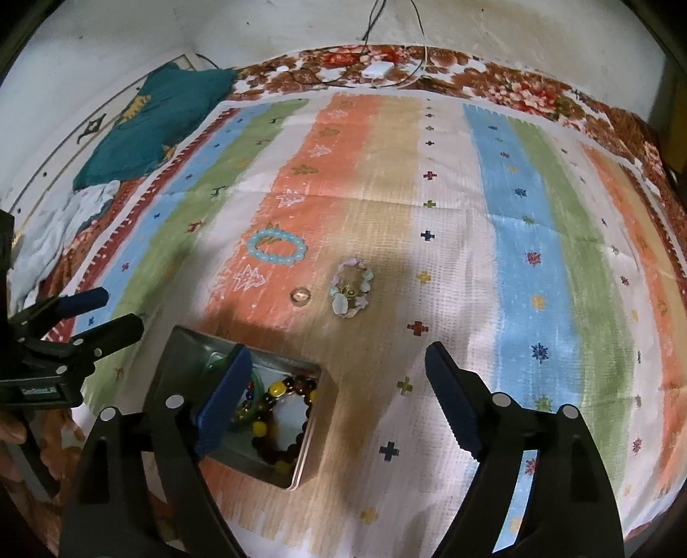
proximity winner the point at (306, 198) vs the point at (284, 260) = the point at (284, 260)
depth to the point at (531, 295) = 236 millimetres
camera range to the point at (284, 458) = 179 millimetres
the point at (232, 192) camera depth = 386 millimetres
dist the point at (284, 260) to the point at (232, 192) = 187 millimetres
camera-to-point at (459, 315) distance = 237 millimetres
